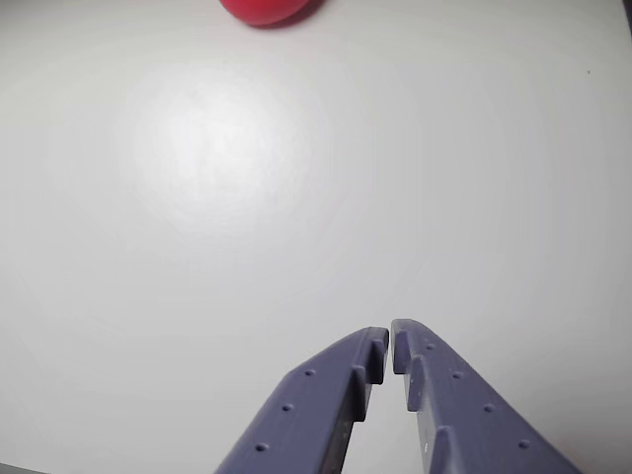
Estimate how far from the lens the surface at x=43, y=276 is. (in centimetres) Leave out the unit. 28.8
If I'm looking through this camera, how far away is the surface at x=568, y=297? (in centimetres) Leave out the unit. 29.3
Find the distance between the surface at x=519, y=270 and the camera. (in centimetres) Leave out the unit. 29.4
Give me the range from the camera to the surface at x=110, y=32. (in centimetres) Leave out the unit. 30.1
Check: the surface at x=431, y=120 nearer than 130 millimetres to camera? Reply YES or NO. NO
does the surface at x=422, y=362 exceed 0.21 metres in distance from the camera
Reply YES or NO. NO
